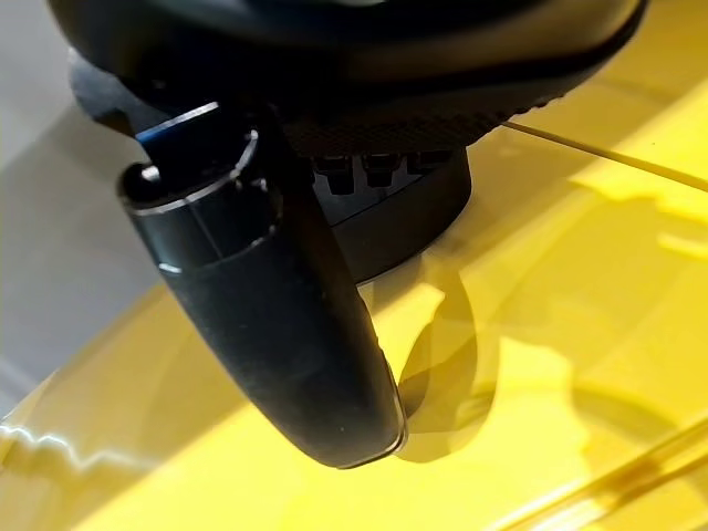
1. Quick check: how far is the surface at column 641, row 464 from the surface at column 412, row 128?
4.2 in
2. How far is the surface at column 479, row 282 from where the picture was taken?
5.5 in
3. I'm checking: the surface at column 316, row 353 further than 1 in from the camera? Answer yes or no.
yes
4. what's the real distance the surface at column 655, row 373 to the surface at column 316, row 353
4.1 in
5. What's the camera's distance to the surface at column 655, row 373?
3.9 in
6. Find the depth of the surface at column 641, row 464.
3.5 in
